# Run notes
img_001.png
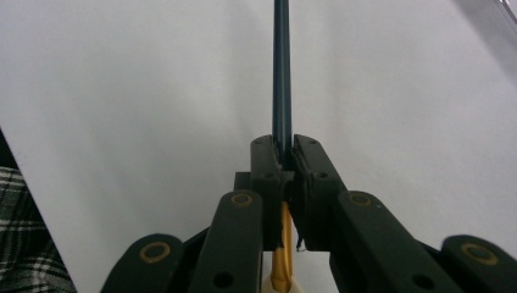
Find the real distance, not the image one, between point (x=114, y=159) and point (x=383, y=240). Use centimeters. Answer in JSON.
{"result_cm": 15.0}
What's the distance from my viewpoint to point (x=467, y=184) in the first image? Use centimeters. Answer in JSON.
{"result_cm": 14.8}
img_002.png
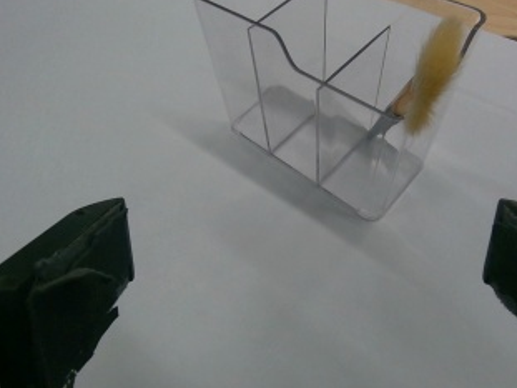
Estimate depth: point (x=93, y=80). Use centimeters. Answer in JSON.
{"result_cm": 32.1}
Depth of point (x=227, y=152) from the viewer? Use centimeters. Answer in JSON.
{"result_cm": 25.6}
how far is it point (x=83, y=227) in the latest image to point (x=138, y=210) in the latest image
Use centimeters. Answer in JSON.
{"result_cm": 17.0}
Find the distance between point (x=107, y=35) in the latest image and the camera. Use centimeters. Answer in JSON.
{"result_cm": 35.7}
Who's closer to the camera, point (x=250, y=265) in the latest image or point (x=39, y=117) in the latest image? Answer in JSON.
{"result": "point (x=250, y=265) in the latest image"}
